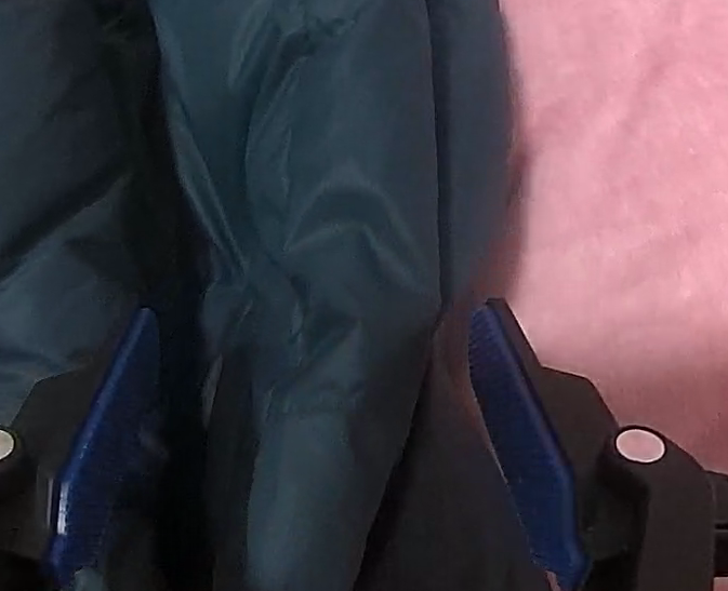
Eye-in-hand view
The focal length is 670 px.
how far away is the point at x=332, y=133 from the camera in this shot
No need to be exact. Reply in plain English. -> Looks like 13 centimeters.
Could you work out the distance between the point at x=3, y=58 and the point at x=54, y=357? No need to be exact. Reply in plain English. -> About 7 centimeters.
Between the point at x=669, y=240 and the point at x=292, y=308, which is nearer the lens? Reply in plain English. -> The point at x=292, y=308 is nearer.
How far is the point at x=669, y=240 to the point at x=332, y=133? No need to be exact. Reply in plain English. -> Best guess: 10 centimeters.
